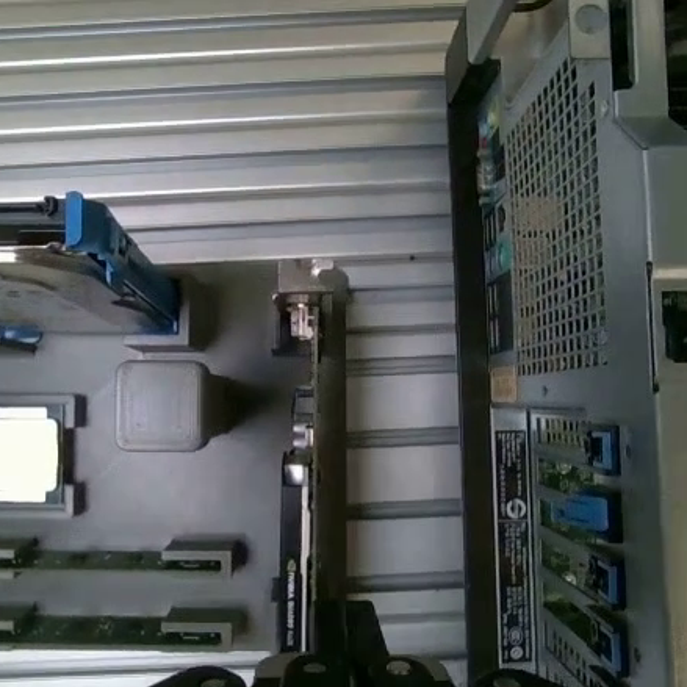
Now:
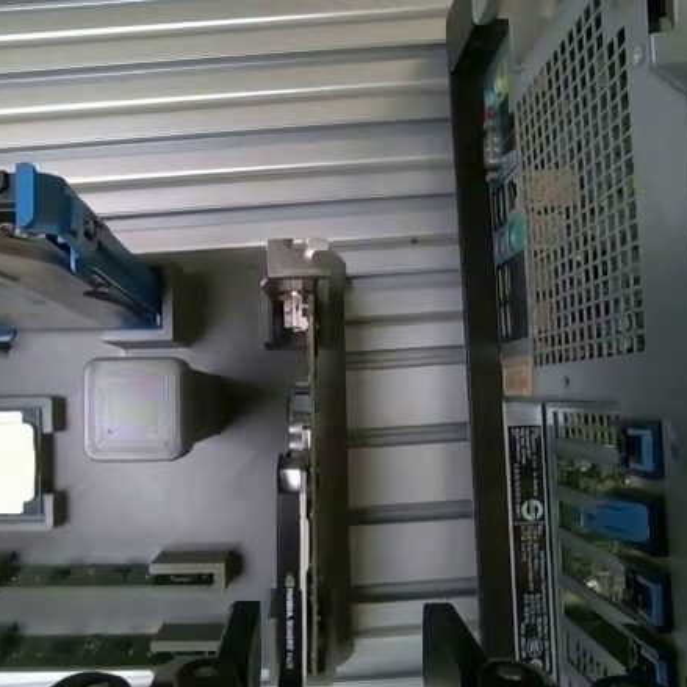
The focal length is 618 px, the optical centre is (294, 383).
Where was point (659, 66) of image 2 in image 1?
[621, 119]
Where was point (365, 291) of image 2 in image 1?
[366, 303]
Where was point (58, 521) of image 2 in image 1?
[77, 510]
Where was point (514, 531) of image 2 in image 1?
[498, 527]
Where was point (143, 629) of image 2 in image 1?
[153, 612]
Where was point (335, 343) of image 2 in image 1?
[337, 351]
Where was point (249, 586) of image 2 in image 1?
[253, 573]
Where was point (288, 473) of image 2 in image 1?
[292, 468]
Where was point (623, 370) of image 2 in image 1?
[589, 380]
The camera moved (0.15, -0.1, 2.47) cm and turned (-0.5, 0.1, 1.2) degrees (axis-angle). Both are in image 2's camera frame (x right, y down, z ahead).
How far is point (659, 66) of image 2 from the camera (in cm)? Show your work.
Match in image 1: (621, 119)
Lens distortion: small
Without the rotation = (621, 119) rotated by (0.5, -0.1, -1.2) degrees = (615, 106)
Shift in x = 615 - 659 = -44 px
Pixels from centre = 615 - 294 = 321 px
Depth = (focal length · move right - pixels from centre · move ahead) / shift = (618 · 0.15 - 321 · 2.47) / (-44) = (92.7 - 792.87) / (-44) = -700.17 / (-44) = 15.9 cm
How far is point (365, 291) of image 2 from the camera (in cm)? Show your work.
Match in image 1: (366, 303)
Lens distortion: small
Without the rotation = (366, 303) rotated by (0.5, -0.1, -1.2) degrees = (363, 296)
Shift in y = 296 - 291 = 5 px, too small to triangulate
Depth ≈ 31.0 cm
